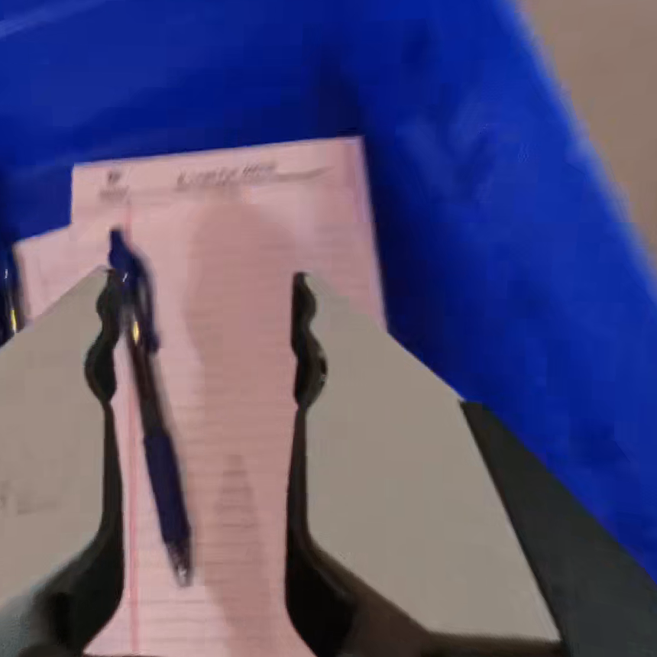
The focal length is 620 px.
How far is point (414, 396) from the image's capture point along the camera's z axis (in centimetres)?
9.9

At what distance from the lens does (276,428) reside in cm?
23.7

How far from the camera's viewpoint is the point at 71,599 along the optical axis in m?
0.065

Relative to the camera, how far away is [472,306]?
0.234m

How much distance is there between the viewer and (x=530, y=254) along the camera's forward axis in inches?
7.69

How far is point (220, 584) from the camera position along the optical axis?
0.221 m

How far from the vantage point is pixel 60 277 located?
9.77 inches

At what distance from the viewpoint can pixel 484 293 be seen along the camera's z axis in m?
0.224

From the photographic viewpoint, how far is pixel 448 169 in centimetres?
22.5
